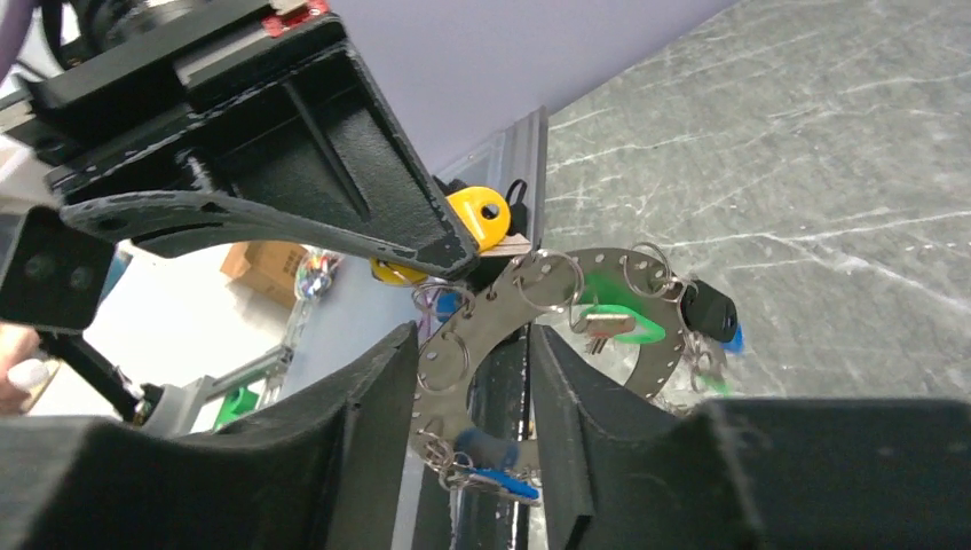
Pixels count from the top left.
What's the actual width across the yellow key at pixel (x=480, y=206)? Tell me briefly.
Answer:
That'd be about 16 millimeters.
